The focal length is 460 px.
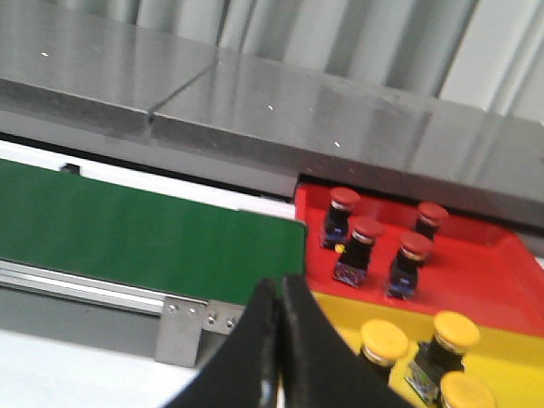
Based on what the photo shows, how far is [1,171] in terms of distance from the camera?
1.529 feet

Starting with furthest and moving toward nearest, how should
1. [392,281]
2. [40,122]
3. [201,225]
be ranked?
1. [40,122]
2. [392,281]
3. [201,225]

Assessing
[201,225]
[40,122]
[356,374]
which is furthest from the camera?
[40,122]

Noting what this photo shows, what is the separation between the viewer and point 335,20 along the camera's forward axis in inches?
45.07

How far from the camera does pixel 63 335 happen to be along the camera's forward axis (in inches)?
15.50

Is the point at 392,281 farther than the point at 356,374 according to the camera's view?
Yes

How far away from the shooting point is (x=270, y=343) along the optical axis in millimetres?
85

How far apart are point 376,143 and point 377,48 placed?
0.57 metres

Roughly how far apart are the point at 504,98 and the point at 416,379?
1.00 m

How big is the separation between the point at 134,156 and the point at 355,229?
1.145 ft

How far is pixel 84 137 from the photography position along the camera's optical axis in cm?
65.7

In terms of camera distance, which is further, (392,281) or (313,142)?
(313,142)

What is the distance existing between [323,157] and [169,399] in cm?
37.5

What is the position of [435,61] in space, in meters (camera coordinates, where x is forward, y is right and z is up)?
(1.179, 0.425, 0.370)

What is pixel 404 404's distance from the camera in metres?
0.07

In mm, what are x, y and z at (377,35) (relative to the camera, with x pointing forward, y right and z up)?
(1182, 274, 439)

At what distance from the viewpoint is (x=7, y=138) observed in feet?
2.22

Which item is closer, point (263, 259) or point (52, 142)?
point (263, 259)

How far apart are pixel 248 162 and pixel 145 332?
29.9 cm

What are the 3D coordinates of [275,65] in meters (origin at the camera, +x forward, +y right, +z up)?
(1.126, 0.009, 0.344)

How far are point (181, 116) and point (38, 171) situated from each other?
21.4 centimetres

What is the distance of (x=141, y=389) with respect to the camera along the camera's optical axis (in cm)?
36.3

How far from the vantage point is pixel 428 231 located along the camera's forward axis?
0.57 meters
